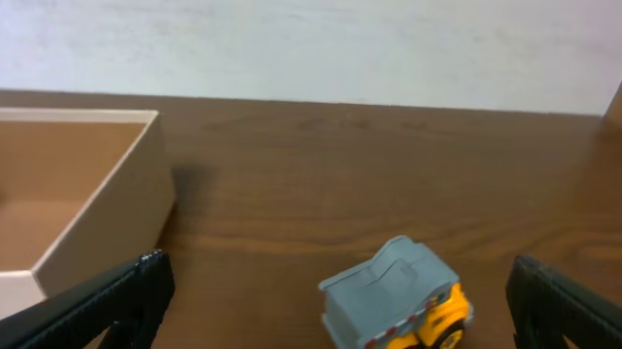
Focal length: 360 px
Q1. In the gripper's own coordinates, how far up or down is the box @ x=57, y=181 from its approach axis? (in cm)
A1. Down 10.0 centimeters

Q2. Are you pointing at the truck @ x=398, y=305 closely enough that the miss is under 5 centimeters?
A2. No

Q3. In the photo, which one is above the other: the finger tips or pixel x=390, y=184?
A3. Pixel x=390, y=184

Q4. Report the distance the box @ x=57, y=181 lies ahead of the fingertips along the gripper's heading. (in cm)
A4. ~23.0 centimeters

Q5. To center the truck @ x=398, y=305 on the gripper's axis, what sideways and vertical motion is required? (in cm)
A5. Right 3.7 centimeters; down 9.9 centimeters

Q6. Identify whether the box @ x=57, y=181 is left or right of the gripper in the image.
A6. Left

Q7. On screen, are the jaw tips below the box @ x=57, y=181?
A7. Yes

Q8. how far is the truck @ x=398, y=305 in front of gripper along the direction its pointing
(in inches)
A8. ~3.2 inches

